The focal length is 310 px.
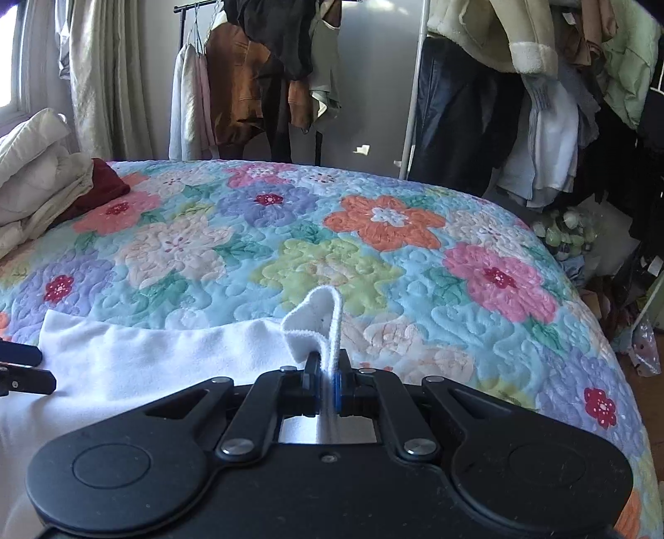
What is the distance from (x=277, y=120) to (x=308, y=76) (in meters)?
0.17

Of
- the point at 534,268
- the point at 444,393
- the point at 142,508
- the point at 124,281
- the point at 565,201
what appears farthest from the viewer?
the point at 565,201

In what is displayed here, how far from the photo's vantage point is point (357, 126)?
1046 mm

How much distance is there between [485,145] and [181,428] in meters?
0.93

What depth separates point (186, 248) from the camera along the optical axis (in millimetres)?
341

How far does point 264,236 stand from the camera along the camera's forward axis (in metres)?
0.38

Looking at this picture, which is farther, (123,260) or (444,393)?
(123,260)

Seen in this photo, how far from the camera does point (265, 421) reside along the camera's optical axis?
67 mm

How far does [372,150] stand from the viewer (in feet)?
3.61

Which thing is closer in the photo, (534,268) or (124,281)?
(124,281)

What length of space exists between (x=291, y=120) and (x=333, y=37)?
0.960ft

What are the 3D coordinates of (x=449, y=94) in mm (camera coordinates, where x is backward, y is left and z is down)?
(-663, -322, -516)

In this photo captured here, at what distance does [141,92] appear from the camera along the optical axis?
39.66 inches

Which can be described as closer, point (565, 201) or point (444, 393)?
point (444, 393)

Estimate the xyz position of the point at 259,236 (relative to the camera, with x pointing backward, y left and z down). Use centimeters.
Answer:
(-37.7, 8.5, -6.5)

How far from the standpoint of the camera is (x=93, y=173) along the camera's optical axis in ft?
1.46

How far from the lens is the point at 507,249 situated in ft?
1.32

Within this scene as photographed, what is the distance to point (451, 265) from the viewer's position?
1.132 feet

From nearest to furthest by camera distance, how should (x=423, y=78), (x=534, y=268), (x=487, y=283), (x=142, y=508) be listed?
1. (x=142, y=508)
2. (x=487, y=283)
3. (x=534, y=268)
4. (x=423, y=78)

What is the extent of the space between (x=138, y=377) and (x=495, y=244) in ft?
1.52

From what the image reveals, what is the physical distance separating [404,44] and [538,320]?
3.478 feet

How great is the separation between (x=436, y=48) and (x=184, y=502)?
97.2 centimetres

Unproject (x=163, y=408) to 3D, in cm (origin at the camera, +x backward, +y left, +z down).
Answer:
(-7.0, 4.4, 3.2)
